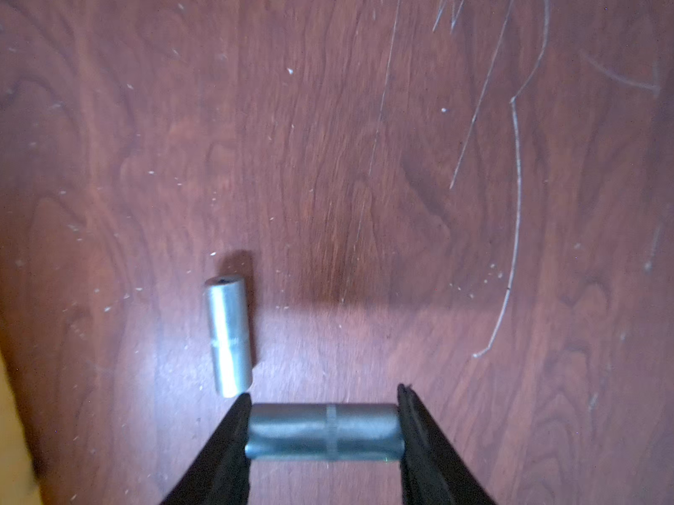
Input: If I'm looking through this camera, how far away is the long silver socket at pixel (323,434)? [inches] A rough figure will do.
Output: It's about 3 in away.
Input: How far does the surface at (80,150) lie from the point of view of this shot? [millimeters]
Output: Estimated at 118 mm.
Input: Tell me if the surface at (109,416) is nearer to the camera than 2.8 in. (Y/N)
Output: N.
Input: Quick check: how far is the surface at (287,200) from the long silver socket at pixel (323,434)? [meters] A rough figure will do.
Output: Best guess: 0.09 m.
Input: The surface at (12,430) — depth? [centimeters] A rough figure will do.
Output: 13 cm or so.
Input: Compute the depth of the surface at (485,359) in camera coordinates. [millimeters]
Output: Estimated at 145 mm.
